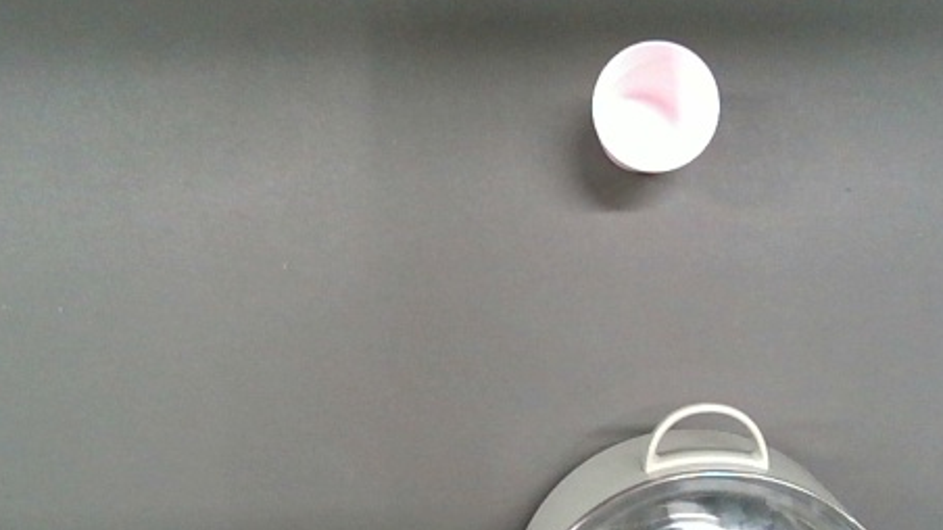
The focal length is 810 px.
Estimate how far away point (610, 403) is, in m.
0.585
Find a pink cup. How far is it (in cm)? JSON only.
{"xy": [658, 105], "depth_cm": 55.8}
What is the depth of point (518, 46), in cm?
56.2
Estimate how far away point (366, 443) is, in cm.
59.2
